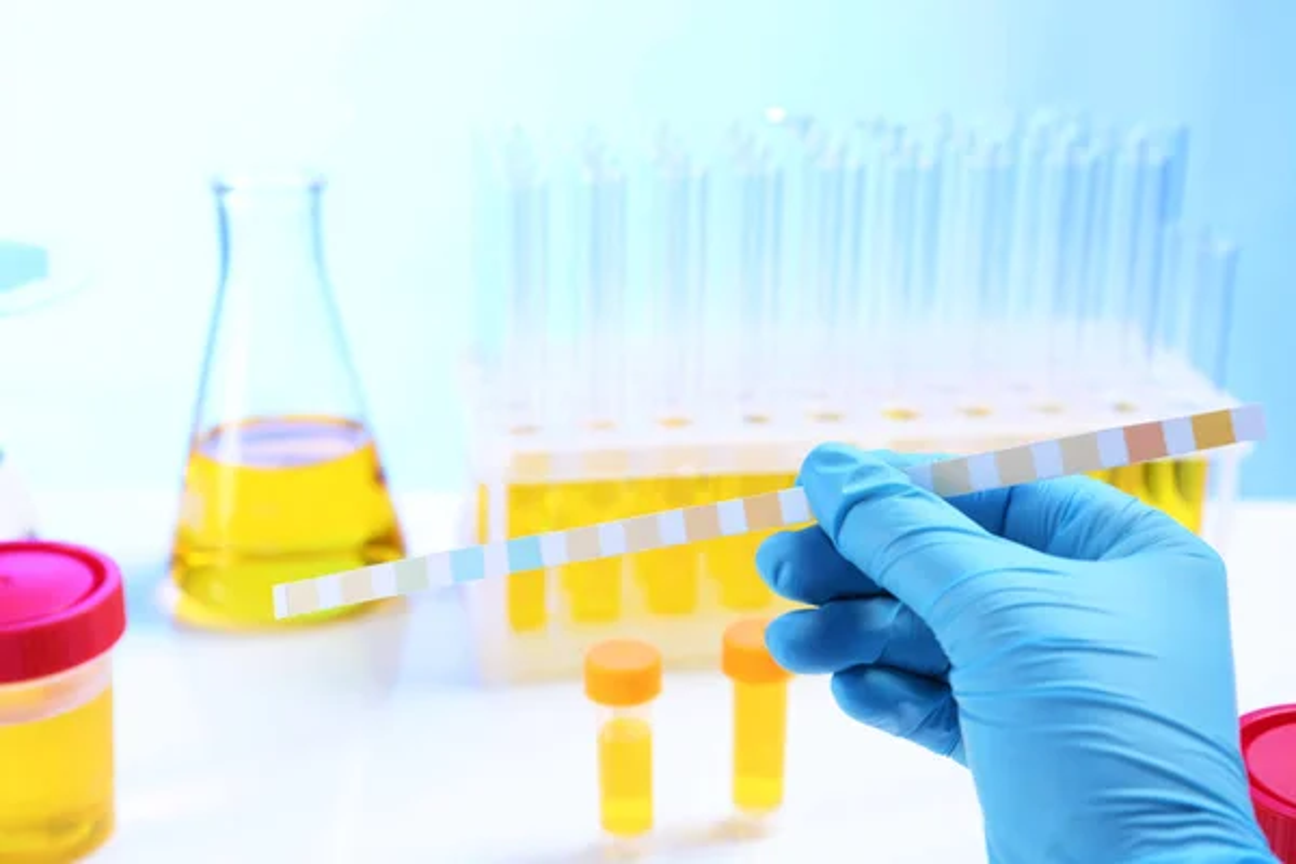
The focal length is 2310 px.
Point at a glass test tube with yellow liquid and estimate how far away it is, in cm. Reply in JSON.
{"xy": [625, 731], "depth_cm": 73.2}
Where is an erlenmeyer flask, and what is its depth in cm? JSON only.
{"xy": [275, 422], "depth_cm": 84.6}
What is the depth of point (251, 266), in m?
0.845
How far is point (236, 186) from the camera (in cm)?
82.6
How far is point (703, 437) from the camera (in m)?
0.807
